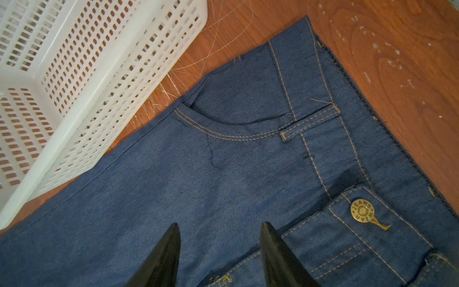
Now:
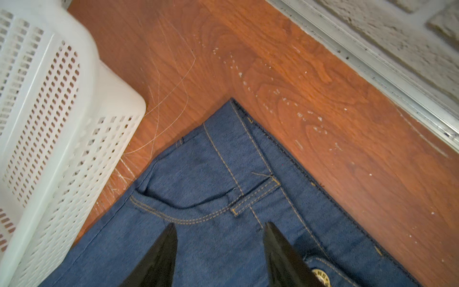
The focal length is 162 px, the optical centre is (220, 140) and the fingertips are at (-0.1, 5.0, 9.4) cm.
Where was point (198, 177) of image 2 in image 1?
[252, 95]
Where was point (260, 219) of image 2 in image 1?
[309, 147]
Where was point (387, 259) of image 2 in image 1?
[439, 200]
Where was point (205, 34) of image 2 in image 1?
out of view
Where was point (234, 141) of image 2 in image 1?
[299, 62]
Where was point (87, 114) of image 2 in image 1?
out of view
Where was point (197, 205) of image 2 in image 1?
[246, 124]
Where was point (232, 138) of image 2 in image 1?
[298, 58]
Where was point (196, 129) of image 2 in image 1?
[259, 47]
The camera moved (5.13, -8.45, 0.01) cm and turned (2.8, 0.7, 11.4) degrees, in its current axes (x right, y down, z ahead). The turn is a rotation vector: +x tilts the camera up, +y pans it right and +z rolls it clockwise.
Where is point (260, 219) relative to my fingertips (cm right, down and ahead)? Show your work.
Same point in image 1: (309, 147)
Lens distortion: small
Without the rotation = (309, 147) rotated by (-2.8, -0.7, -11.4) degrees = (307, 137)
Shift in y = 137 - 219 = -82 px
Pixels from centre = 137 - 140 = -3 px
Depth = (focal length * move down - pixels from centre * move ahead) / shift = (162 * (-8.45) - (-3) * 0.01) / (-82) = (-1368.9 - (-0.03)) / (-82) = -1368.87 / (-82) = 16.7 cm
Right of the camera ~ 4.1 cm
Down from the camera ~ 7.7 cm
From the fingertips = (right, down, depth) - fingertips = (4.1, 7.7, 16.7) - (-0.1, 5.0, 9.4) = (4.2, 2.7, 7.3) cm
If I closed now, would that point be between the fingertips? no
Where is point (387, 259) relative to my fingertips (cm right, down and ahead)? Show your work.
Same point in image 1: (439, 200)
Lens distortion: small
Without the rotation = (439, 200) rotated by (-2.8, -0.7, -11.4) degrees = (444, 164)
Shift in y = 164 - 259 = -95 px
Pixels from centre = 164 - 140 = 24 px
Depth = (focal length * move down - pixels from centre * move ahead) / shift = (162 * (-8.45) - 24 * 0.01) / (-95) = (-1368.9 - 0.24) / (-95) = -1369.14 / (-95) = 14.4 cm
Right of the camera ~ 15.0 cm
Down from the camera ~ 10.0 cm
From the fingertips = (right, down, depth) - fingertips = (15.0, 10.0, 14.4) - (-0.1, 5.0, 9.4) = (15.1, 5.0, 5.0) cm
If I closed now, would that point be between the fingertips? no
